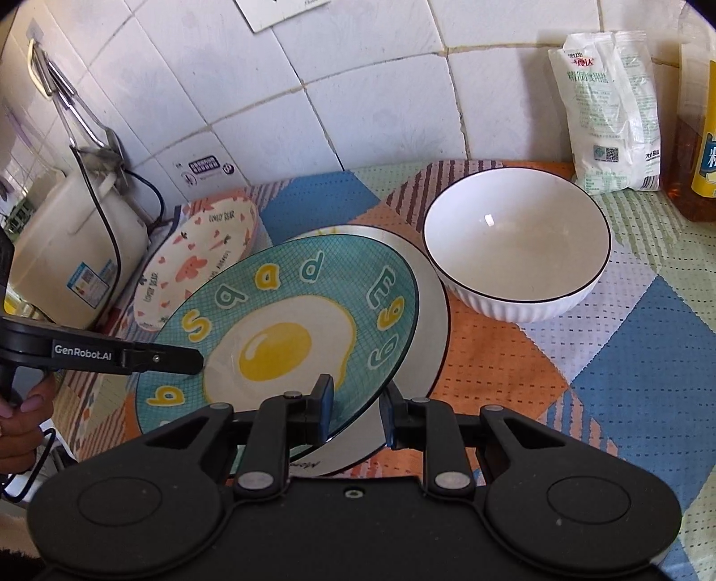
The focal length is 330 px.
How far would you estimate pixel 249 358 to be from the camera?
20.7 cm

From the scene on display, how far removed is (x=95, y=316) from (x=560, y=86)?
0.65 metres

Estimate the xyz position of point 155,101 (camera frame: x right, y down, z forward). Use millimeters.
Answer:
(-270, -285, 329)

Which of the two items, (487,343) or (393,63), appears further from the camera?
(393,63)

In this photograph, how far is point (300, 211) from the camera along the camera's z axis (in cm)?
36.5

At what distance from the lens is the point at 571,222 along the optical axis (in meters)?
0.18

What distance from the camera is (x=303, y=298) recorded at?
8.84 inches

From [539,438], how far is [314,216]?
323 millimetres

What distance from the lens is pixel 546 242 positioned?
0.19m

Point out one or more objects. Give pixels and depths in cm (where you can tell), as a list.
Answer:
- patchwork mat (626,357): 16.0 cm
- white plate (424,331)
- large white ribbed bowl (514,250): 20.9 cm
- white packet (604,111): 16.9 cm

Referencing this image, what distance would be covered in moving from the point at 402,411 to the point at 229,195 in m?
0.45

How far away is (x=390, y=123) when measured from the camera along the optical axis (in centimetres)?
30.8

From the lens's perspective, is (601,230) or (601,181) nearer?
(601,230)

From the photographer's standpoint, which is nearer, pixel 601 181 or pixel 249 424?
pixel 249 424

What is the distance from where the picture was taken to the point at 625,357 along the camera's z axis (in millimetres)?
160

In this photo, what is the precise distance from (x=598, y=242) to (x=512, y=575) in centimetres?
18.9

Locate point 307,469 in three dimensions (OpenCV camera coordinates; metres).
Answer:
(-0.023, 0.082, 0.157)

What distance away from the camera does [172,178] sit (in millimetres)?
466
